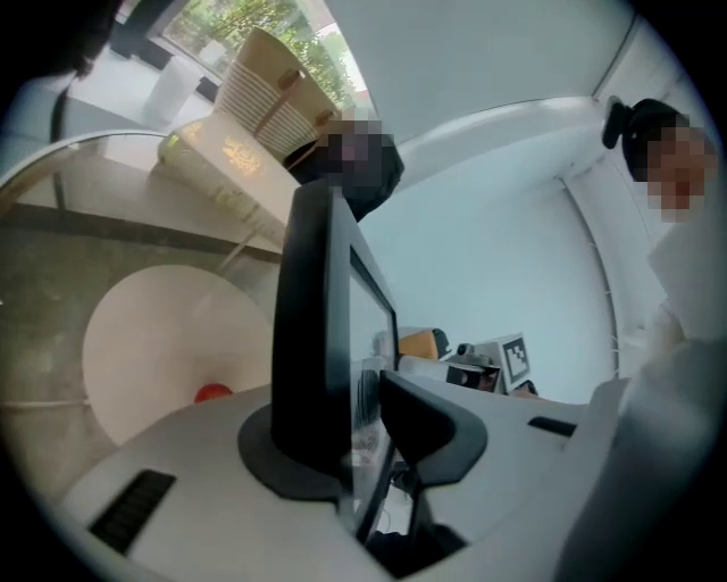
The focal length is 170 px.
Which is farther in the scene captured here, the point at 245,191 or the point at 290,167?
the point at 290,167

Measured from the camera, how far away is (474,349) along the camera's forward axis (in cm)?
23.5

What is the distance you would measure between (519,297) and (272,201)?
2.149 m

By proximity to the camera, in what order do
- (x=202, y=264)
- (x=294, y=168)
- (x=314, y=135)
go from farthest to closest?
(x=294, y=168)
(x=314, y=135)
(x=202, y=264)

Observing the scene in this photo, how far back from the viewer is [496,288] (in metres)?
1.503

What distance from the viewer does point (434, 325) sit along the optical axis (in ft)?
5.640

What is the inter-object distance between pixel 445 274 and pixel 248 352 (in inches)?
68.70

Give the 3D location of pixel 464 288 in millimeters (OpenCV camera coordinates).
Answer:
(1032, -9, 1610)

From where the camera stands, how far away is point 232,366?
1.120 feet

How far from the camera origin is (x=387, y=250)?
1.736m

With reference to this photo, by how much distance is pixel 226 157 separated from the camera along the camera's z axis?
153 mm

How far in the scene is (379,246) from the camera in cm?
143.6

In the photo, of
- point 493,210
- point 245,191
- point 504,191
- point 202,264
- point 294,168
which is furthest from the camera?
point 493,210

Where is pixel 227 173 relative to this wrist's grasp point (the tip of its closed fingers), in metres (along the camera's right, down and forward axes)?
(-0.170, -0.192, 0.041)

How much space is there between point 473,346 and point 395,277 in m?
1.606

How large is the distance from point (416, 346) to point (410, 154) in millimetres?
1314

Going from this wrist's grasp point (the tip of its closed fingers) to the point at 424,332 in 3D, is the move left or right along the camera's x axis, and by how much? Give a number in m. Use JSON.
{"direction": "right", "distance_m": 0.602}

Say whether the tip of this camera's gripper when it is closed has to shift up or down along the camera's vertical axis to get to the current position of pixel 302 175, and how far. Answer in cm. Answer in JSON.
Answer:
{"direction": "up", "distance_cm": 39.8}

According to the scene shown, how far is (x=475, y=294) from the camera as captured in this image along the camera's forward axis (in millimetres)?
1575

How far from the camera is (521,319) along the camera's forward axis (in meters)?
1.421

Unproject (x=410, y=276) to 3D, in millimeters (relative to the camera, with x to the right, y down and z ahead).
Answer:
(504, -130, 1773)

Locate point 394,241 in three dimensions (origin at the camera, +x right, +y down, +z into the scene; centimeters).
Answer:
(28.3, -42.2, 148.1)

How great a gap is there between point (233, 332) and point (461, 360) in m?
0.503

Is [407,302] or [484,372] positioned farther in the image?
[407,302]

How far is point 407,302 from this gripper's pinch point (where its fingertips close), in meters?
1.759

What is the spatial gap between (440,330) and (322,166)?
1722 millimetres

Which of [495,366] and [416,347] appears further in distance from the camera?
[416,347]
